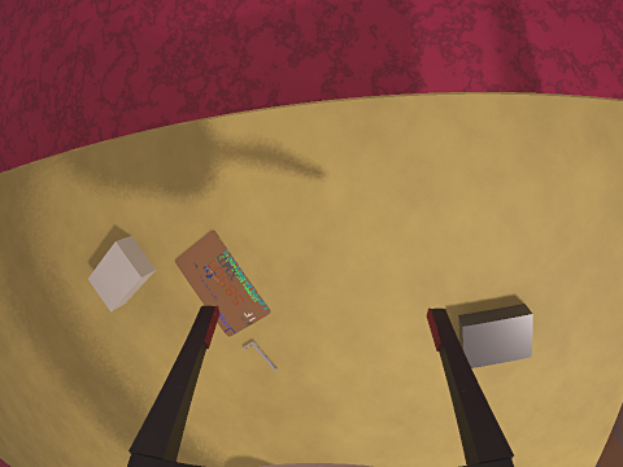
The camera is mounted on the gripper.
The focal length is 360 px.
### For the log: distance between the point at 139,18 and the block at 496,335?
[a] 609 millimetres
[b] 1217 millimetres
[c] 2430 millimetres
b

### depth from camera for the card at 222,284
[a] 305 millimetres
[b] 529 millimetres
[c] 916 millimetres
a

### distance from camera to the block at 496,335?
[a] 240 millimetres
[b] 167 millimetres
a

